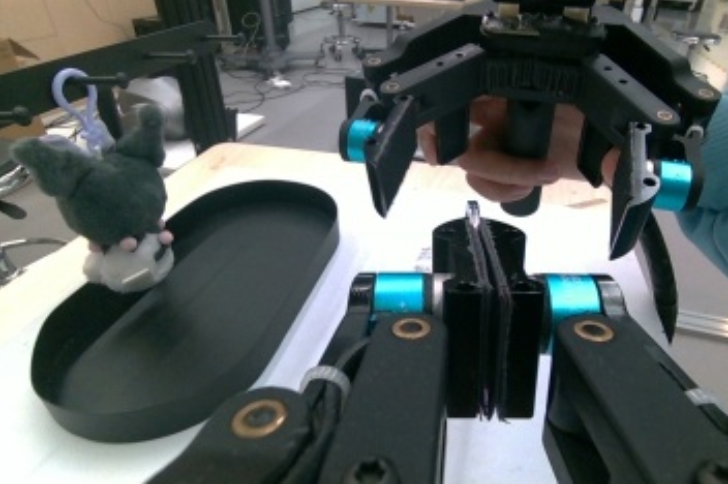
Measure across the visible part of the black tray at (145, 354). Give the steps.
Real size ≈ 27.8 cm
Edges: (56, 420), (334, 206)
Size in the image = √((334 − 56)² + (420 − 206)²) = 351 px
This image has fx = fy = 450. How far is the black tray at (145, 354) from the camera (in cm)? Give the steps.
Depth = focal length × real size / size in the image = 450 × 27.8 / 351 = 35.6 cm
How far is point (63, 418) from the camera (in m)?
0.262
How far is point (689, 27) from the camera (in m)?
3.825
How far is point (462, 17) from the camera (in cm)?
19.3
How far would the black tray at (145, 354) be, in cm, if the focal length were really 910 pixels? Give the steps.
Depth = focal length × real size / size in the image = 910 × 27.8 / 351 = 72.1 cm
